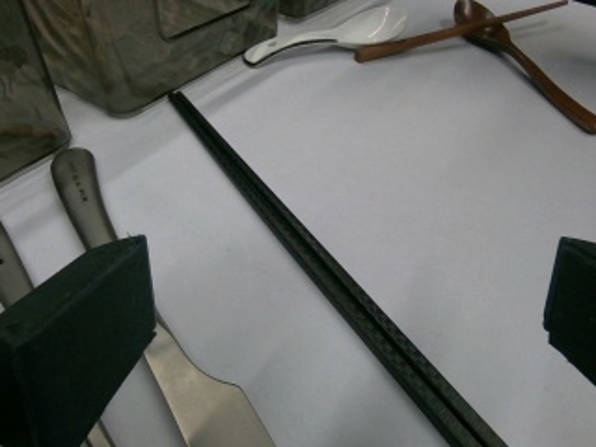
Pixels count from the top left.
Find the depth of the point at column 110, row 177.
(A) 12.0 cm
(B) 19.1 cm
(B) 19.1 cm
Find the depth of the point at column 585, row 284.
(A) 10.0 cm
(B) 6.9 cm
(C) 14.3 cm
(B) 6.9 cm
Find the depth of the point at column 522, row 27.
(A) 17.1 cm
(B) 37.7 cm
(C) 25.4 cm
(B) 37.7 cm
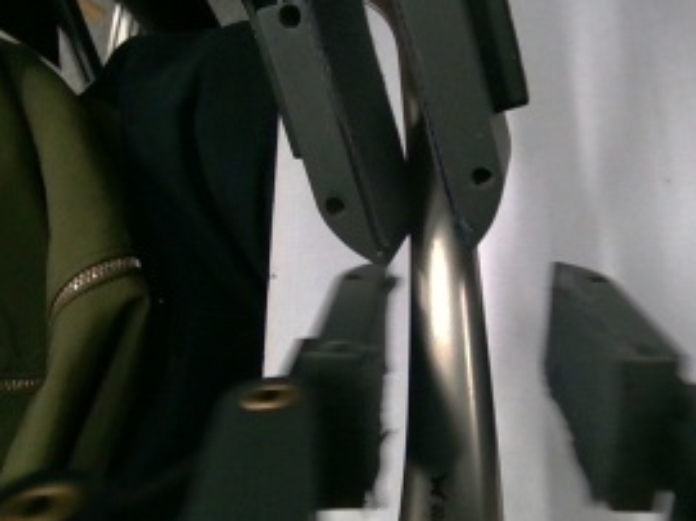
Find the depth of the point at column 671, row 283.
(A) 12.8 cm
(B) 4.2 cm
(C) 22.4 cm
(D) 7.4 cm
(A) 12.8 cm
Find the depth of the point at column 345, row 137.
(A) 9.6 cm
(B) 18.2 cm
(A) 9.6 cm
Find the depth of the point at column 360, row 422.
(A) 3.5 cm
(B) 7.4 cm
(B) 7.4 cm
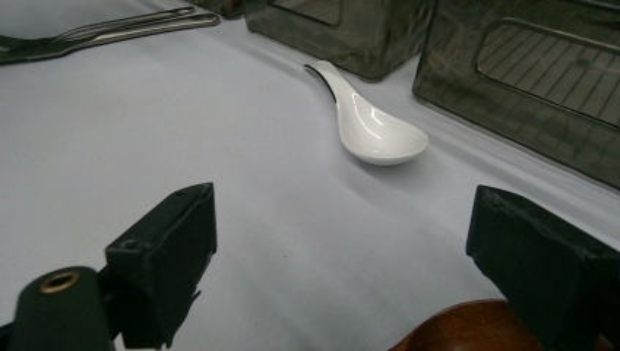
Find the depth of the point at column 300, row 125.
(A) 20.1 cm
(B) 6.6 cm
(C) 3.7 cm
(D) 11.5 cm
(A) 20.1 cm
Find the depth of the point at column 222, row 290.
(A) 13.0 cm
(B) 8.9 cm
(A) 13.0 cm
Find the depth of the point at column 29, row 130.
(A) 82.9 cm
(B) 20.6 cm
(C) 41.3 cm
(B) 20.6 cm
